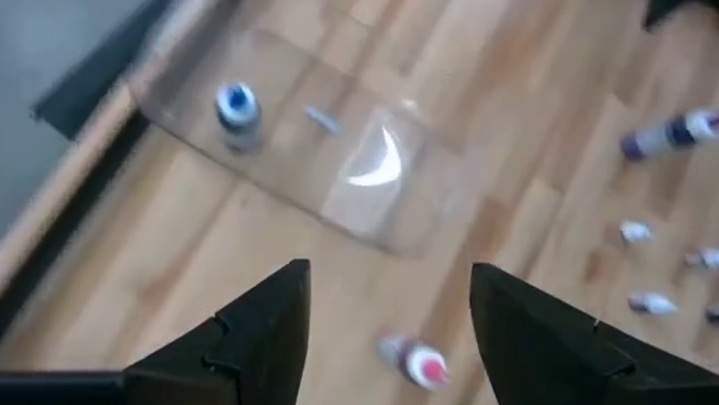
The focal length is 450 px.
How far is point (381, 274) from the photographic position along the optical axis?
451 mm

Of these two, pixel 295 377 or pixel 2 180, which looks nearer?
pixel 295 377

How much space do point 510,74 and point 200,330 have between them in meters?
0.512

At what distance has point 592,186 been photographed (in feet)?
1.706

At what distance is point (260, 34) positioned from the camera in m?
0.456

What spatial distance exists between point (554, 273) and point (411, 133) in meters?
0.221

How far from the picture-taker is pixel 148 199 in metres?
0.413

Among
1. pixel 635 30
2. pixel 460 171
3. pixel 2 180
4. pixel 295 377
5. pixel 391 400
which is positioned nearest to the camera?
pixel 295 377

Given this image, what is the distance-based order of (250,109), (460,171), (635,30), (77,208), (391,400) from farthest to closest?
(635,30) → (460,171) → (391,400) → (77,208) → (250,109)

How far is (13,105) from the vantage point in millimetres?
1115

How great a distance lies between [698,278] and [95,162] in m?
0.671

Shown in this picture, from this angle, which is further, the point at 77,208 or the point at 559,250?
the point at 559,250

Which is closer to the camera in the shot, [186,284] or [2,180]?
[186,284]

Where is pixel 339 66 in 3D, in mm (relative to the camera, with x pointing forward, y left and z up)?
(470, 20, 141)

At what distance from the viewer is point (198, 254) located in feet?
1.362

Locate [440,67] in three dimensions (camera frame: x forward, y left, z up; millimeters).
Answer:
(495, -88, 147)

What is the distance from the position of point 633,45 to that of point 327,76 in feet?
1.279

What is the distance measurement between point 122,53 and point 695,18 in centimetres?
85.8

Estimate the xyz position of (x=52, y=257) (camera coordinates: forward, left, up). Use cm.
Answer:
(39.0, 26.8, -4.8)

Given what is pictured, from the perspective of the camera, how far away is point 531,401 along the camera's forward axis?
0.259 feet

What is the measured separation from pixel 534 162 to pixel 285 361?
1.576ft

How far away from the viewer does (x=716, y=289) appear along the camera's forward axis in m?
0.541

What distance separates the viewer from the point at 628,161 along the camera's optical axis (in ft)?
1.756
